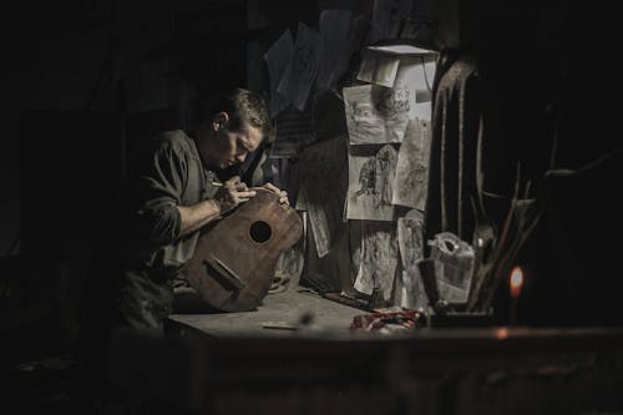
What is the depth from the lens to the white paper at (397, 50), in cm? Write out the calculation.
Opposite edges: (368, 49), (431, 49)
Real span across the line of sight ≈ 32.5 cm
Span in pixels = 431 − 368 = 63 px
Focal length ≈ 730 px
Depth = focal length × real span / span in pixels = 730 × 32.5 / 63 = 376.6 cm
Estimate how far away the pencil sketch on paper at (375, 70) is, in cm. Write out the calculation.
Opposite edges: (360, 63), (397, 72)
Real span across the line of sight ≈ 21.3 cm
Span in pixels = √((397 − 360)² + (72 − 63)²) = 38 px
Depth = focal length × real span / span in pixels = 730 × 21.3 / 38 = 409.2 cm
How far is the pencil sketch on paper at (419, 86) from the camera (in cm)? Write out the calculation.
Opposite edges: (418, 55), (411, 118)
Real span across the line of sight ≈ 34.2 cm
Span in pixels = √((418 − 411)² + (118 − 55)²) = 63 px
Depth = focal length × real span / span in pixels = 730 × 34.2 / 63 = 396.3 cm
